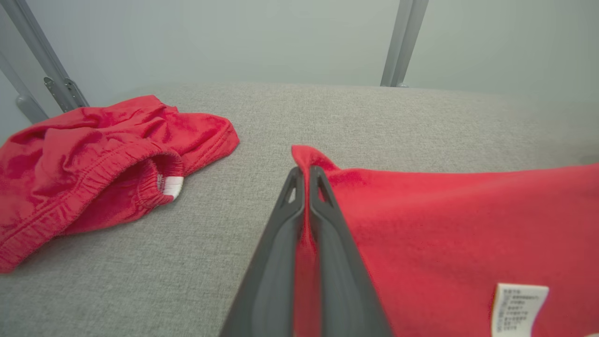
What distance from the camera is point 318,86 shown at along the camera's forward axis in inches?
12.62

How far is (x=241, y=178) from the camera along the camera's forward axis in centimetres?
19.1

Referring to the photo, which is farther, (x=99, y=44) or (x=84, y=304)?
(x=99, y=44)

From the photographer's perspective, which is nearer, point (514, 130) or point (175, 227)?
point (175, 227)

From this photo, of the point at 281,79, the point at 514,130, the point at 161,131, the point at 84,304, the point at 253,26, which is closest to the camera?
the point at 84,304

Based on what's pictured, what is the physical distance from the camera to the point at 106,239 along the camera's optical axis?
0.152m

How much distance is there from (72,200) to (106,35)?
1.950 ft

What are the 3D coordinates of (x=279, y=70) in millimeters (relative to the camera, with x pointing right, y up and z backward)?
(-51, 231, -581)

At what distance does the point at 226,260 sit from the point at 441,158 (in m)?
0.203

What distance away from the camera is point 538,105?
29.8cm

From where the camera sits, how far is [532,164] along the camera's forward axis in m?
0.209

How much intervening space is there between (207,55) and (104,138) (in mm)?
474

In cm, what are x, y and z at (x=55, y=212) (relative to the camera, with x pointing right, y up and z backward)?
(-14.3, -3.0, -12.7)

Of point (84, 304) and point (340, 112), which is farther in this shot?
point (340, 112)

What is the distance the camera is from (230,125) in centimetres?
21.6

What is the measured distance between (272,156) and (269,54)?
1.415 feet

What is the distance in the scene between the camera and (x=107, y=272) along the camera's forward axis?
0.451 ft

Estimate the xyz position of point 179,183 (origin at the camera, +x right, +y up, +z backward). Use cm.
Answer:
(-9.3, -1.7, -17.8)

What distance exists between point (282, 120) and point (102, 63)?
60.8 cm

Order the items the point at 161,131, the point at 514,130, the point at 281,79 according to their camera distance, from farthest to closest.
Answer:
1. the point at 281,79
2. the point at 514,130
3. the point at 161,131

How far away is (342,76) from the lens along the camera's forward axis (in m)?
0.593

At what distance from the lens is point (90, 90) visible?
610 mm

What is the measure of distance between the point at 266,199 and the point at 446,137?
19.7 cm
